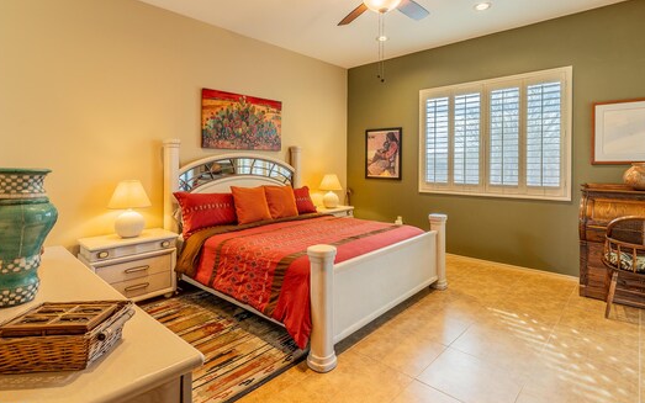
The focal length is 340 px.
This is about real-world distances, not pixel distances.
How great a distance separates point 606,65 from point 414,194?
259 cm

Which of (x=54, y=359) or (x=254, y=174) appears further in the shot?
(x=254, y=174)

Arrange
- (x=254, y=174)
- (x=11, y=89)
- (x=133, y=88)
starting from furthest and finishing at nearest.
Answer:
1. (x=254, y=174)
2. (x=133, y=88)
3. (x=11, y=89)

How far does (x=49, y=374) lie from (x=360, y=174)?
5.27m

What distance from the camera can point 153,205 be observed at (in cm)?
366

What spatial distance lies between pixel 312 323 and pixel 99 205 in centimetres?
246

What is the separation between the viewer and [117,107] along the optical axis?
3.32 meters

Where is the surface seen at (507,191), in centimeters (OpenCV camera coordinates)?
(230, -13, 426)

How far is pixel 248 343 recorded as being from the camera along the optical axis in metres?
2.57

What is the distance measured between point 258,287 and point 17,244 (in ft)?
5.50

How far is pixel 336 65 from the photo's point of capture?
5597 mm

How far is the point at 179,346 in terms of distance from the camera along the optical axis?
0.84 metres

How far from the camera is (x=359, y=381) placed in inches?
84.5

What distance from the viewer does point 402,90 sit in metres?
5.12

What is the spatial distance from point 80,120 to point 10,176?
8.53ft

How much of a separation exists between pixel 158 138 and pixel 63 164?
34.8 inches

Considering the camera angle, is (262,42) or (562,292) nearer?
(562,292)

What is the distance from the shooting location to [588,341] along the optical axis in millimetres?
2596

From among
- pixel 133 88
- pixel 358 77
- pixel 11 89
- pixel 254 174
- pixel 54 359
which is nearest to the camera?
pixel 54 359

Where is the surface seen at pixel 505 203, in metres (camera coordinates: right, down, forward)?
(2.29, 0.02, 4.30)

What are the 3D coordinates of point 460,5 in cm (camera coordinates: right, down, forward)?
(143, -203, 345)

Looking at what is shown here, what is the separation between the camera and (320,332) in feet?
7.25

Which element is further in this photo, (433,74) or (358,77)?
(358,77)
